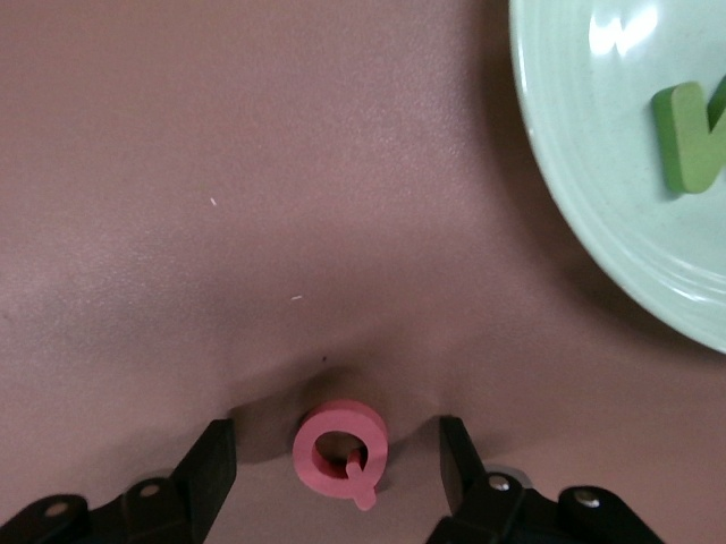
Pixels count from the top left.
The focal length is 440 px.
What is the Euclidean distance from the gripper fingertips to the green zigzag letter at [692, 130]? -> From the end effector fingertips to the green zigzag letter at [692, 130] it is 5.9 in.
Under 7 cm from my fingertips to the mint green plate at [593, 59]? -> no
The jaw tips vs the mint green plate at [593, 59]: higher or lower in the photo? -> In the photo, the jaw tips appear lower than the mint green plate at [593, 59].
